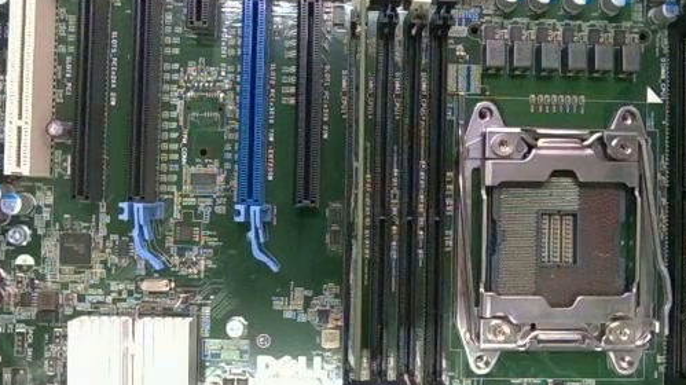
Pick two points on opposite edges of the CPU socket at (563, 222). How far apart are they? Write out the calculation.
Real size ≈ 8.3 cm
Opposite edges: (562, 349), (564, 129)
Size in the image = √((564 − 562)² + (349 − 129)²) = 220 px
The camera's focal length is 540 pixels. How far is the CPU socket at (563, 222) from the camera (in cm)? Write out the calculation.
Depth = focal length × real size ÷ size in the image = 540 × 8.3 ÷ 220 = 20.4 cm
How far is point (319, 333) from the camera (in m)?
0.205
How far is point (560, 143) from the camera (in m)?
0.203
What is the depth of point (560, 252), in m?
0.206
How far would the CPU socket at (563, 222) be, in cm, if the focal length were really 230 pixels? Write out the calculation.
Depth = focal length × real size ÷ size in the image = 230 × 8.3 ÷ 220 = 8.7 cm
